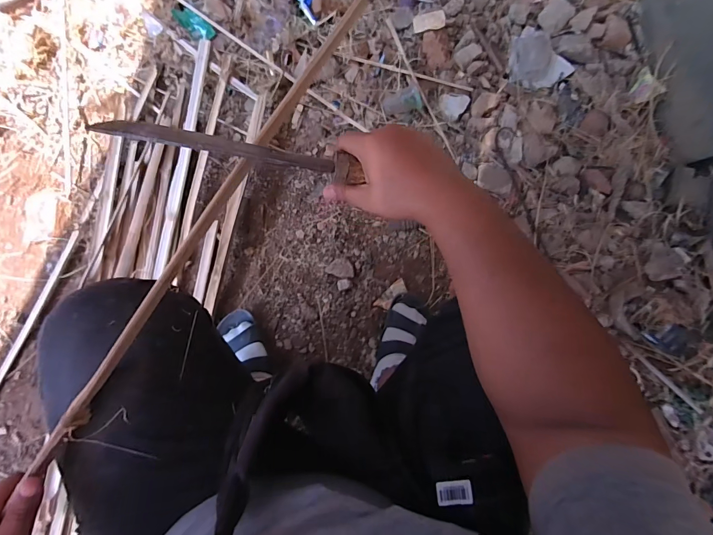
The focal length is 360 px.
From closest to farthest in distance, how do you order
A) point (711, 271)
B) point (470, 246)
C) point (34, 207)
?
1. point (470, 246)
2. point (711, 271)
3. point (34, 207)

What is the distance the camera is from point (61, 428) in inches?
13.39

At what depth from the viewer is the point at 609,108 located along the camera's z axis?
2.869 ft

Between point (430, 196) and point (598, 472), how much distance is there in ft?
0.739

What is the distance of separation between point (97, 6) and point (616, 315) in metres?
1.429

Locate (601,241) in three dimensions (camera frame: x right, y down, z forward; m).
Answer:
(0.538, -0.058, 0.799)

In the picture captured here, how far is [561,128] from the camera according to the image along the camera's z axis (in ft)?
2.902

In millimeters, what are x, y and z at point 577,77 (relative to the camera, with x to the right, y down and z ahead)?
(565, -488, 917)

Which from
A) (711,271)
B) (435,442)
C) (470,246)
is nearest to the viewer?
(470,246)

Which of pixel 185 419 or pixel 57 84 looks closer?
pixel 185 419

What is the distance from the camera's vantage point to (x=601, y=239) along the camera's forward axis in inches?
31.50

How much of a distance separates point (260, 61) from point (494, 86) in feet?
1.973

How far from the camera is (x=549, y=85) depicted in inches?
36.42

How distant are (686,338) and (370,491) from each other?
0.760 meters

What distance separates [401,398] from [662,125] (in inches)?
38.78

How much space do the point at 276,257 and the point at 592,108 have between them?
860mm

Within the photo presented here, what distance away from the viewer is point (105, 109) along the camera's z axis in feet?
2.979

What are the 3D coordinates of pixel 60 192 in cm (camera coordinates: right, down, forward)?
(-70.2, -17.8, 85.2)

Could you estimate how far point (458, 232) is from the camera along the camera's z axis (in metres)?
0.307

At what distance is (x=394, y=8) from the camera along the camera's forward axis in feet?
3.036

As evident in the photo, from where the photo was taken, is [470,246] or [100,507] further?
[100,507]

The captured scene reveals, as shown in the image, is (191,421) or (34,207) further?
(34,207)

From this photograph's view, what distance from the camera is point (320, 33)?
0.896 m
